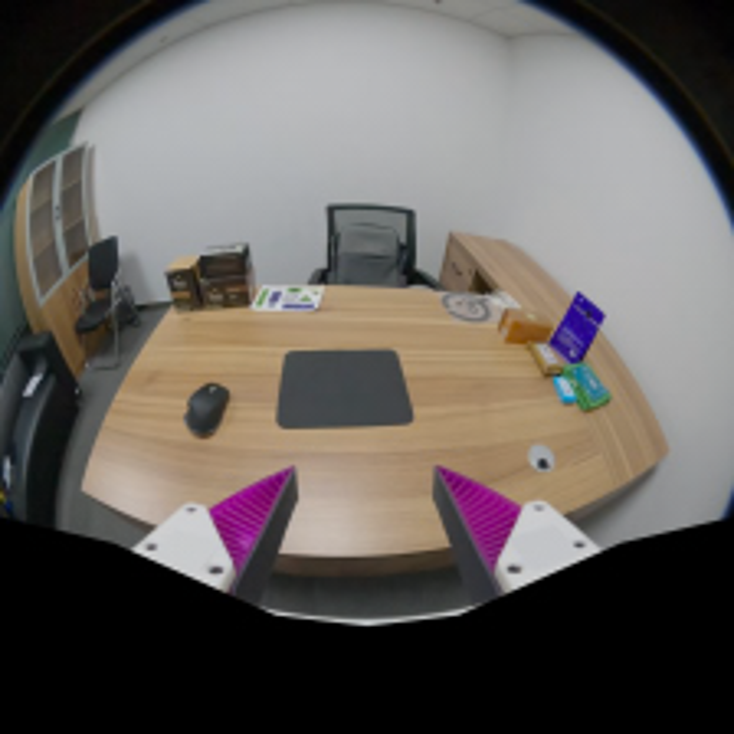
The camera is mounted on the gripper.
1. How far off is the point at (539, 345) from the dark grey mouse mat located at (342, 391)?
around 56 centimeters
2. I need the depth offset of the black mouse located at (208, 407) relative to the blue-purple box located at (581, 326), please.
around -20 centimeters
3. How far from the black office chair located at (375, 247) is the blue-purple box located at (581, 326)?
around 88 centimeters
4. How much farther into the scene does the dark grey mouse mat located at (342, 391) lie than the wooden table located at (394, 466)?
around 11 centimeters
